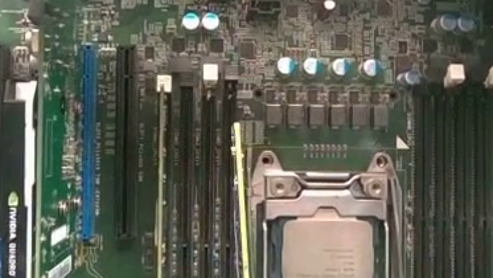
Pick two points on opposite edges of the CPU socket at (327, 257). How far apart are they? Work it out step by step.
True size ≈ 6.8 cm
Edge pixels: (261, 260), (403, 254)
Size in the image = √((403 - 261)² + (260 - 254)²) = 142 px
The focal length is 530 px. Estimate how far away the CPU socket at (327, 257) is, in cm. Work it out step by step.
Distance from the camera = focal length × true size / size in the image = 530 × 6.8 / 142 = 25.4 cm
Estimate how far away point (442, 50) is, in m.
0.257
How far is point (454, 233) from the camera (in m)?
0.256
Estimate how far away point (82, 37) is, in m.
0.242
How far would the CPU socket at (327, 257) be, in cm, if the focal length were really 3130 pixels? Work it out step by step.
Distance from the camera = focal length × true size / size in the image = 3130 × 6.8 / 142 = 149.9 cm
